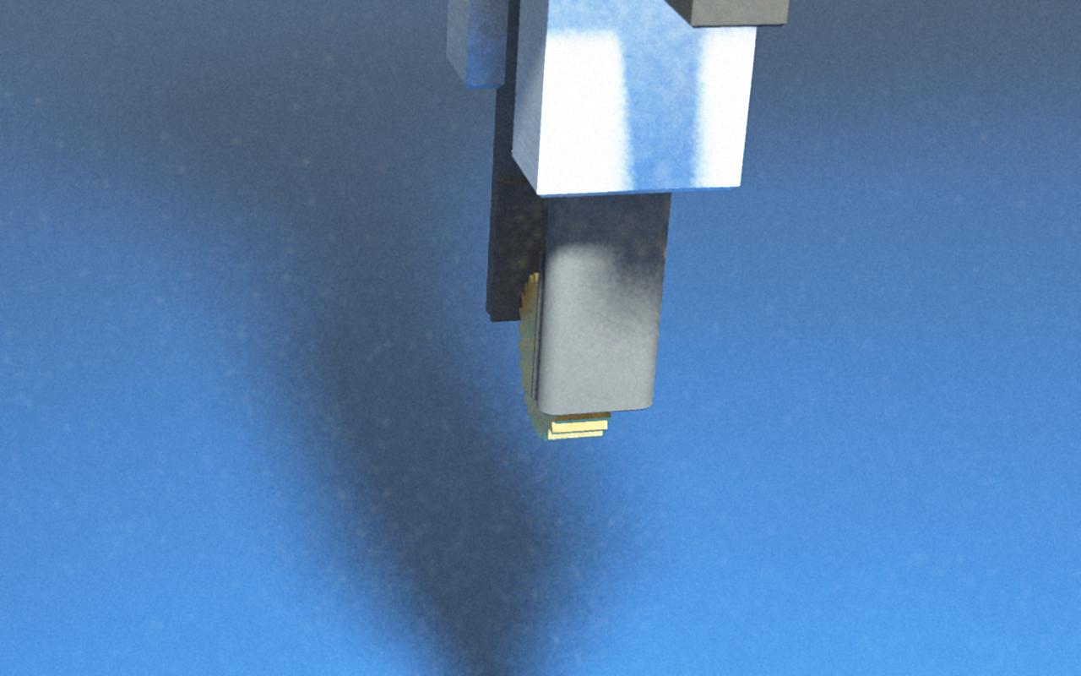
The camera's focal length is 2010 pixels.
1. Which one is deeper in the image, the spot at (672, 196) or the spot at (599, 87)?
The spot at (672, 196)
2. what is distance of the spot at (948, 567) to the camera
Give it in metres.
Approximately 0.53 m
3. Where along the depth axis is the spot at (532, 200), counting from the camera? Give it in metres.
Approximately 0.35 m
4. how far away is the spot at (667, 187) from the camera in this shot
Give it in metres.
Approximately 0.30 m
5. In this image, is the spot at (1038, 328) over 1.7 m away from the camera? Return a boolean.
False
6. Compute the depth of the spot at (563, 364) in camera coordinates. Give it in metres.
Approximately 0.32 m
